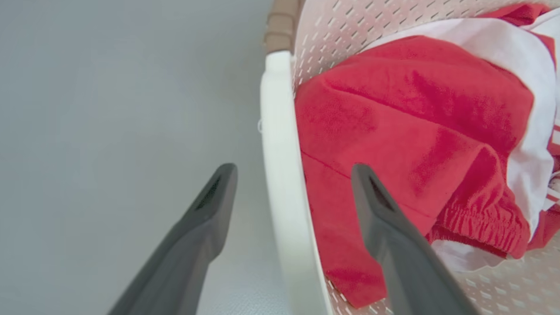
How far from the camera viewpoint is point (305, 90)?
0.159 meters

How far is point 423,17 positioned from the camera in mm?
174

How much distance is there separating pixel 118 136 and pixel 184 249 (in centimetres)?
19.3

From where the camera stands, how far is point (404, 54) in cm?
16.7

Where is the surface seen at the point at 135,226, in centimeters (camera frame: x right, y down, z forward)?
(-11.7, 5.6, 23.0)

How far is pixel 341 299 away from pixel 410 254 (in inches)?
5.07

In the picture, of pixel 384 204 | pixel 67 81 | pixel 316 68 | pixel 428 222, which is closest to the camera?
pixel 384 204

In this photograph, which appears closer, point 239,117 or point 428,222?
point 428,222

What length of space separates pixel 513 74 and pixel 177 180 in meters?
0.239

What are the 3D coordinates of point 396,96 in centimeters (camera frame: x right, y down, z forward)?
(6.5, -3.4, 15.8)

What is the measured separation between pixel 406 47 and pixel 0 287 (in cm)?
35.2

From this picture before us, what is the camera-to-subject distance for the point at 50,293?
0.226 m

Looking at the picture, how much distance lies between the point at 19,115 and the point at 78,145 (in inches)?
2.07

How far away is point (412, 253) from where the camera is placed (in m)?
0.067

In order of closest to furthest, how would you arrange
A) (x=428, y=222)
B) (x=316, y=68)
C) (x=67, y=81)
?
(x=428, y=222)
(x=316, y=68)
(x=67, y=81)

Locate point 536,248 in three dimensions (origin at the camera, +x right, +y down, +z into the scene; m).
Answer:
(0.195, 0.069, 0.205)

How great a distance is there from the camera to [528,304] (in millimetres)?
171

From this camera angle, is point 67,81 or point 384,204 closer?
point 384,204

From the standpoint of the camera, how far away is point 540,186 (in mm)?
182

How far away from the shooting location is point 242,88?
0.235 m

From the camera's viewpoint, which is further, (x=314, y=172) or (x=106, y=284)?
(x=106, y=284)

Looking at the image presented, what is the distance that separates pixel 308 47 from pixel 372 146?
0.201ft

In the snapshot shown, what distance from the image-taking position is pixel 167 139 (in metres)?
0.231
